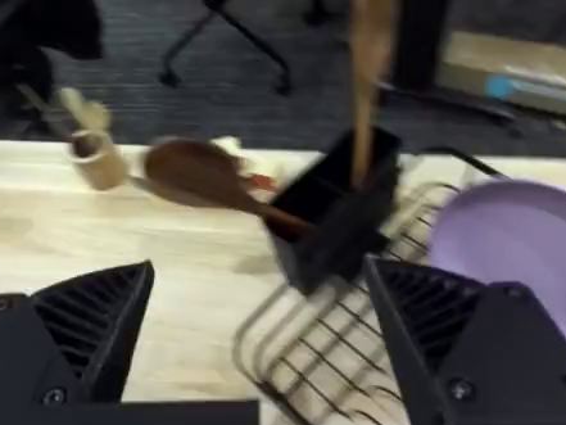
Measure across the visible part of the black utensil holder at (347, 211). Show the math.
Real span: about 14.9 cm
Edges: (281, 268), (397, 161)
Apparent span = sqrt((397 - 281)^2 + (268 - 161)^2) = 158 px
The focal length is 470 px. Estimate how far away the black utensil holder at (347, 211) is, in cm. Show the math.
Depth = focal length * real span / apparent span = 470 * 14.9 / 158 = 44.3 cm
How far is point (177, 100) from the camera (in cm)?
211.4
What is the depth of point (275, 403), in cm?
45.1
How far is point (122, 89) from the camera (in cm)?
220.9
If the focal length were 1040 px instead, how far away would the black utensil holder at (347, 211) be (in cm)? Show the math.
Depth = focal length * real span / apparent span = 1040 * 14.9 / 158 = 98.1 cm
